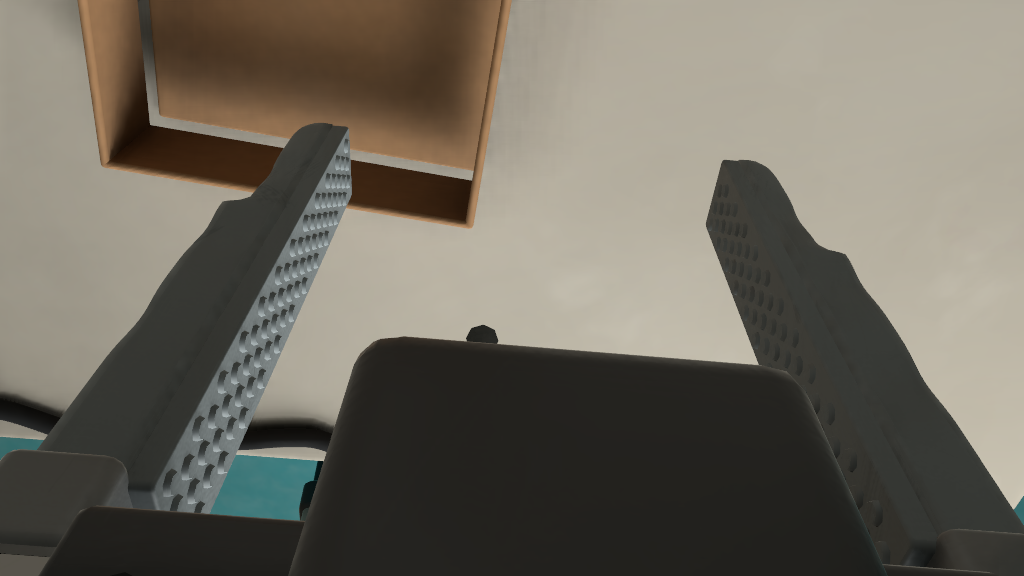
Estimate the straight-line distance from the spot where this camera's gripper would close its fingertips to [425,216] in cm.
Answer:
10.4

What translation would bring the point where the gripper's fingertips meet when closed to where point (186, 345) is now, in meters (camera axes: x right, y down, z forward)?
(-0.047, 0.032, -0.071)

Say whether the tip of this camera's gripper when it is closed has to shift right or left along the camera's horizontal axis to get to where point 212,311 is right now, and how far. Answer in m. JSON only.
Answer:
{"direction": "left", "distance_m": 0.046}

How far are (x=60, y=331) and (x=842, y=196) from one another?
366 mm

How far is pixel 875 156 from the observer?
0.30 meters

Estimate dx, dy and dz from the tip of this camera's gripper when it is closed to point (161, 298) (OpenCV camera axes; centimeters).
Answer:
(-5.4, 2.6, -6.2)

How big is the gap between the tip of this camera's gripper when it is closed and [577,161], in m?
0.14

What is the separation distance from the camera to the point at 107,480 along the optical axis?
0.247ft

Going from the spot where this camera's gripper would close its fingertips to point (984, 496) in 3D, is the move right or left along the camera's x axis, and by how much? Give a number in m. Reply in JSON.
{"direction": "right", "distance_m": 0.050}

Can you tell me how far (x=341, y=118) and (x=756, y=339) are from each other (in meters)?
0.21

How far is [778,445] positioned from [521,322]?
0.31 metres

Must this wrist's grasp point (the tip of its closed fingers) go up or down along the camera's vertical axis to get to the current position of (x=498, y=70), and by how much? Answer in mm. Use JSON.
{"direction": "up", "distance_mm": 44}

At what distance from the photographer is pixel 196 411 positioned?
8.9 centimetres

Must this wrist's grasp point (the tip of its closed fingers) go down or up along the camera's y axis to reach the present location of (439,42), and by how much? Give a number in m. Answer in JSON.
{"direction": "up", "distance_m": 0.066}

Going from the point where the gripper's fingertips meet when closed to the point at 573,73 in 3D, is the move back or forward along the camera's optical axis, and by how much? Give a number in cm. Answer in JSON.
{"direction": "forward", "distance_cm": 11.9}

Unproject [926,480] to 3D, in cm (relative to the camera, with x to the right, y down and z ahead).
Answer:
(4.8, 2.2, 8.7)

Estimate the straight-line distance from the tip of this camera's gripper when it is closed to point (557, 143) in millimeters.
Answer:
140

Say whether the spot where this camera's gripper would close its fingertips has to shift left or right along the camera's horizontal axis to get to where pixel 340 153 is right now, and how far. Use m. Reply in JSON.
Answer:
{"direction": "left", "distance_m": 0.040}

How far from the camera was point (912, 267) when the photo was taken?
330mm

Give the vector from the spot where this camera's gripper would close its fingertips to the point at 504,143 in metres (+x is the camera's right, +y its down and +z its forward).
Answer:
(-0.008, -0.034, 0.135)
